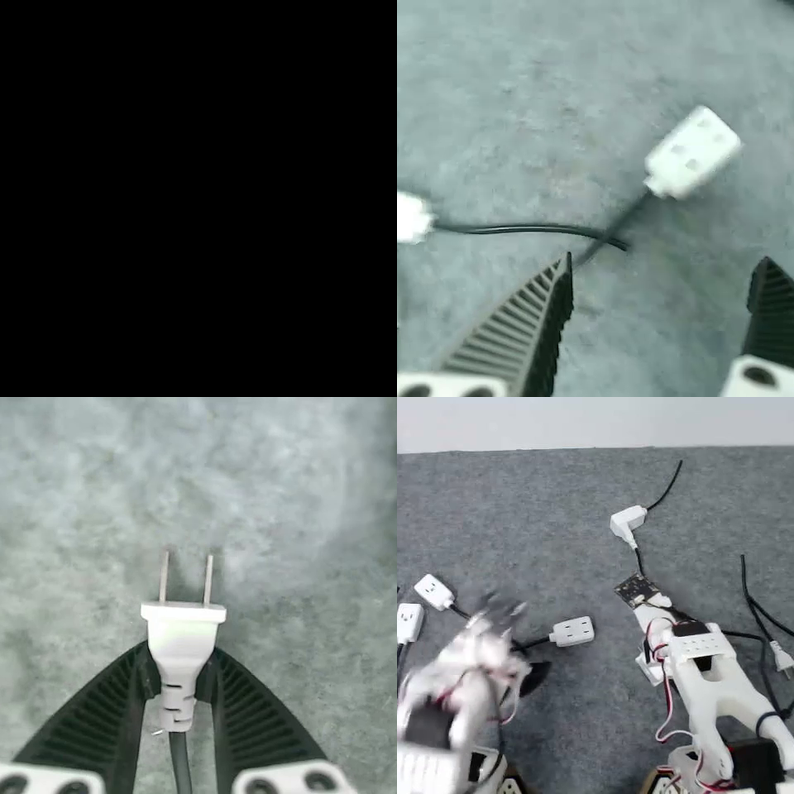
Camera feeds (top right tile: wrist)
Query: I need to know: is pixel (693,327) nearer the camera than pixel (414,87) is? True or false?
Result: True.
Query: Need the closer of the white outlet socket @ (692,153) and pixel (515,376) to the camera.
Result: Pixel (515,376).
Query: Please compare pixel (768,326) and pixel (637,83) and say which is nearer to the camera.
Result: Pixel (768,326).
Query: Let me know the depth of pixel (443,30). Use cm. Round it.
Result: About 30 cm.
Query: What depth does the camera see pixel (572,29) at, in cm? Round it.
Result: About 28 cm.
